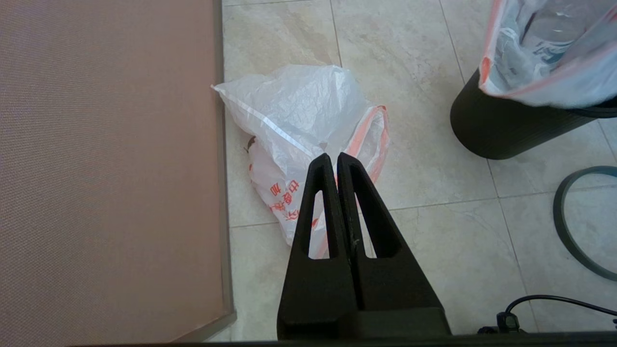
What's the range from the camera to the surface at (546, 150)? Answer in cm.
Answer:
74.1 cm
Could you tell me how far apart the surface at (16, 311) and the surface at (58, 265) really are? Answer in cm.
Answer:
4.2 cm
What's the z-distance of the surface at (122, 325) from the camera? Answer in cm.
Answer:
31.9 cm
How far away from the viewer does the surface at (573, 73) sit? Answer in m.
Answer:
0.416 m
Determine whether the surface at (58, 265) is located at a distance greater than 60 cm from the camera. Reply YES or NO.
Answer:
NO
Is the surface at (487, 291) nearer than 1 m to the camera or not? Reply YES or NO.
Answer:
YES
